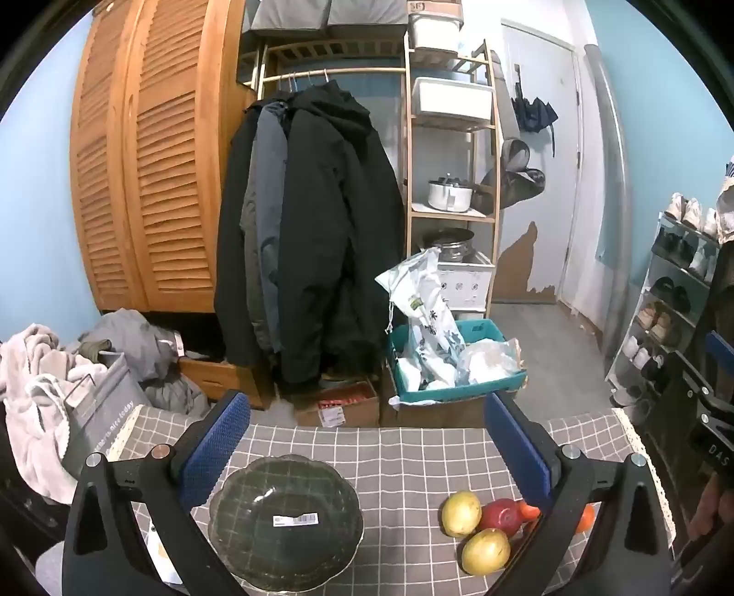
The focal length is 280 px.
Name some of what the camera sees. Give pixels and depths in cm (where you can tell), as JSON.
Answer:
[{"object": "table", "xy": [412, 459], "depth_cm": 44.1}, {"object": "red fruit", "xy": [502, 516], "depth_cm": 29.1}, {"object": "dark glass bowl", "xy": [285, 518]}, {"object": "orange fruit", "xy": [584, 518]}]

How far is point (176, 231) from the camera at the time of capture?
661mm

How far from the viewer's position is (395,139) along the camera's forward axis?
959 mm

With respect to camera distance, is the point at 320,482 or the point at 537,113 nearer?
the point at 320,482

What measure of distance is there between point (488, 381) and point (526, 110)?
147.8 cm

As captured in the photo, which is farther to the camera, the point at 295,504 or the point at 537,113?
the point at 537,113

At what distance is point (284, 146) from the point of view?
571 millimetres

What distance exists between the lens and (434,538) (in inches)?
12.18

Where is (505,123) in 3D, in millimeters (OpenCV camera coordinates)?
(473, -628, 710)

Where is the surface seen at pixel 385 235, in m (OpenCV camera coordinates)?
(0.053, -0.191, 0.712)

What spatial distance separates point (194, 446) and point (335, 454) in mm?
450

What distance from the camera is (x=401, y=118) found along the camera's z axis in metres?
0.901

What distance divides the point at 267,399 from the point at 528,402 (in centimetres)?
106.4

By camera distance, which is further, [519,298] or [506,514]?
[519,298]

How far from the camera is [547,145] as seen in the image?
127.2 centimetres

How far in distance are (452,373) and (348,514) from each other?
0.469 m

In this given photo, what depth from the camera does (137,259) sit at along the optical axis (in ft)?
2.288

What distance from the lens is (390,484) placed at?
1.291ft
